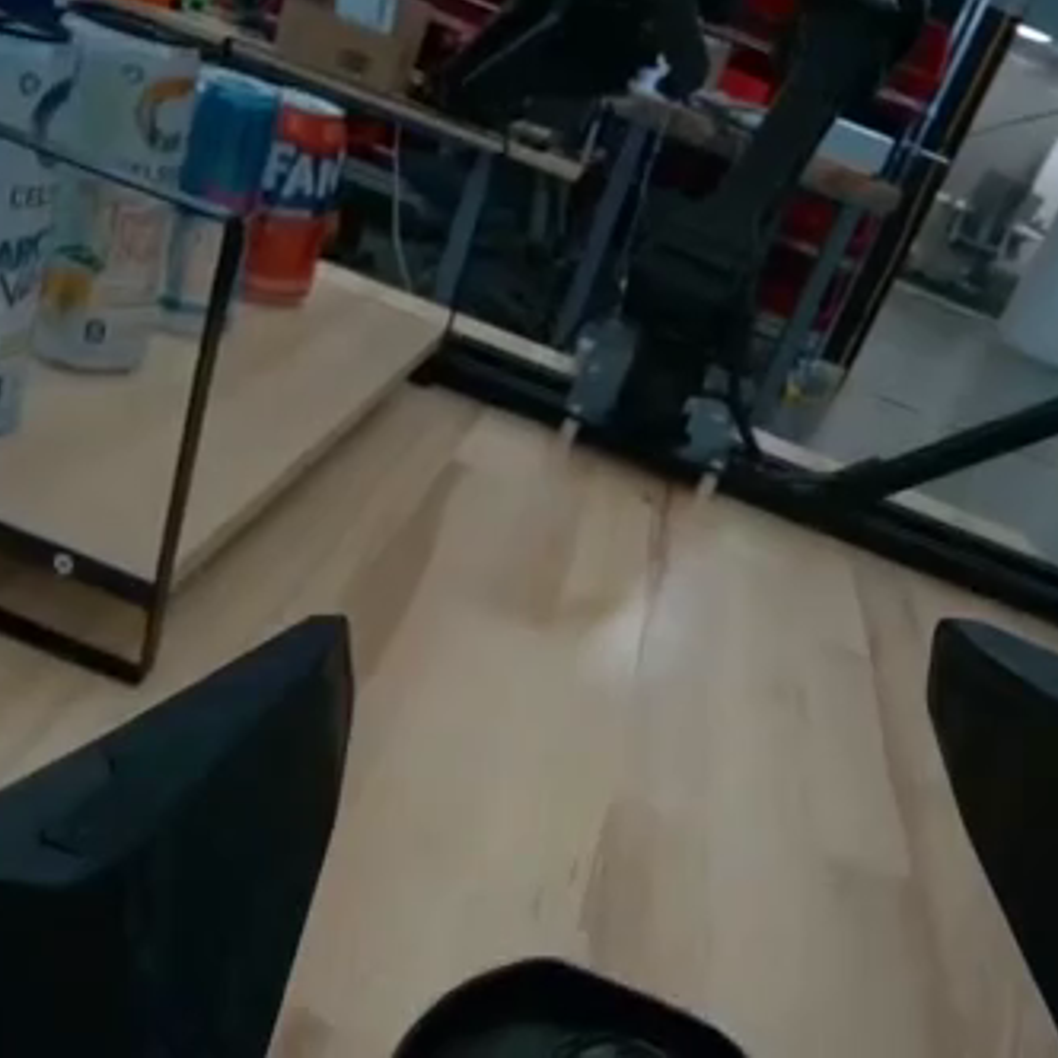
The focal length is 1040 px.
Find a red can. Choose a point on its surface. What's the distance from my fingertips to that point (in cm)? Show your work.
Where the fingertips would meet: at (667, 675), depth ≈ 11.0 cm
Red can: at (304, 164), depth ≈ 60.8 cm
Forward = object depth - fingertip depth = 60.8 - 11.0 = 49.8 cm
Right of the fingertips ≈ -16.8 cm
Down from the fingertips ≈ -21.5 cm
Straight-line distance = √(forward² + right² + down²) = √(49.8² + (-16.8)² + (-21.5)²) = 56.8 cm
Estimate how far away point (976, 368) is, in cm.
412.9
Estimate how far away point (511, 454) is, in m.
0.687
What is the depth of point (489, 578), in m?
0.532
